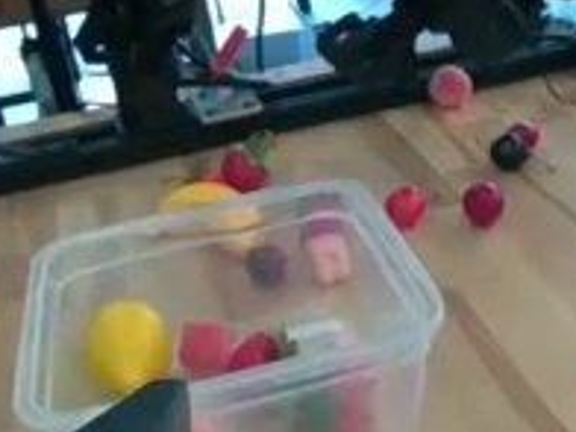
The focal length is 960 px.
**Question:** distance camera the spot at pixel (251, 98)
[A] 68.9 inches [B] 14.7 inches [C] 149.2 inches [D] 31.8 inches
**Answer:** D

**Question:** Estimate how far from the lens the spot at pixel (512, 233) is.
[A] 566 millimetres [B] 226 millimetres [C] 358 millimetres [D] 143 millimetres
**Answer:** A

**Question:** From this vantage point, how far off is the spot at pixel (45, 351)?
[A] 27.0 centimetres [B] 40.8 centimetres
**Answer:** B

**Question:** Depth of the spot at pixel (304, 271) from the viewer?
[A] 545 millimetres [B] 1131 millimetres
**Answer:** A

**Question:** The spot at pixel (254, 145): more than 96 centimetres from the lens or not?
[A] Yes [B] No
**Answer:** B

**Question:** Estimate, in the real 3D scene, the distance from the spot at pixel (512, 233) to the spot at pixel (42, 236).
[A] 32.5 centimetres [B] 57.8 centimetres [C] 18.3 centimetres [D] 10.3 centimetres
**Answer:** A

